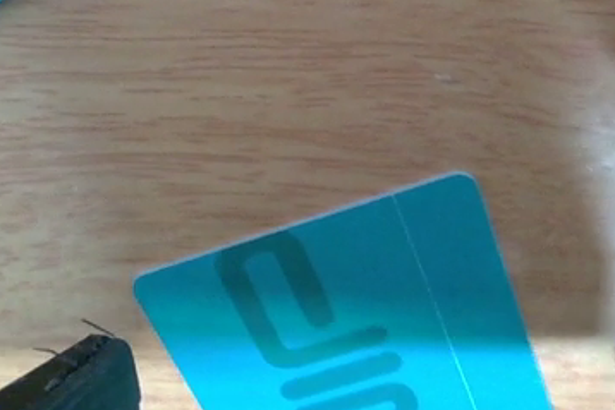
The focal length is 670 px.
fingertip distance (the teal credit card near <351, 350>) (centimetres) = 1
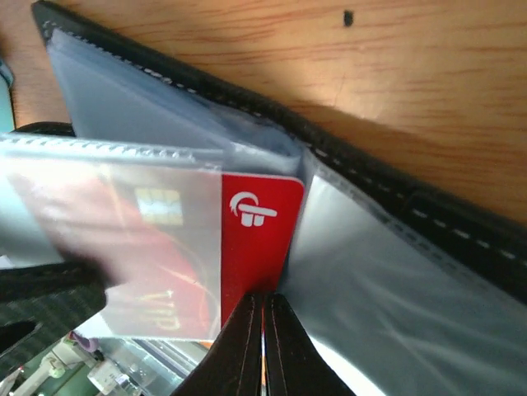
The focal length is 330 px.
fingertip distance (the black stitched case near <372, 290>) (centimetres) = 4
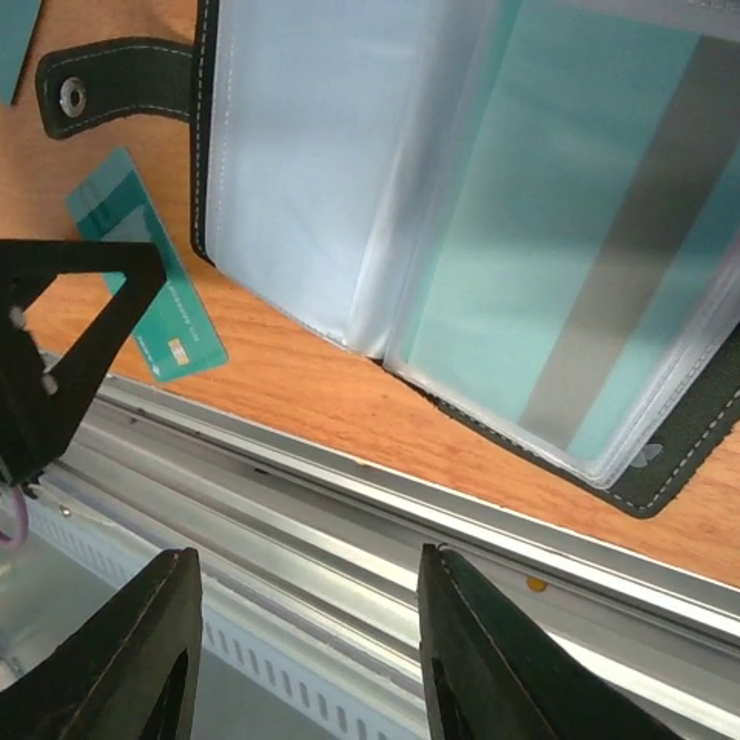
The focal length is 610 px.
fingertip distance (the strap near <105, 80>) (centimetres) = 14
